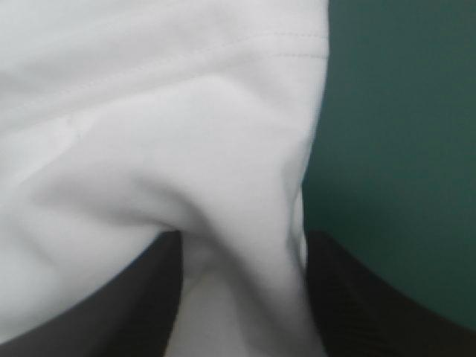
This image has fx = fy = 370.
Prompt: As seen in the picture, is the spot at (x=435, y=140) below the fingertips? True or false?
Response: false

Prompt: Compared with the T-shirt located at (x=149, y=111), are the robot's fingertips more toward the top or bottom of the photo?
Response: bottom

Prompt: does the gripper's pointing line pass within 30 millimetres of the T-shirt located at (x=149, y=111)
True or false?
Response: false

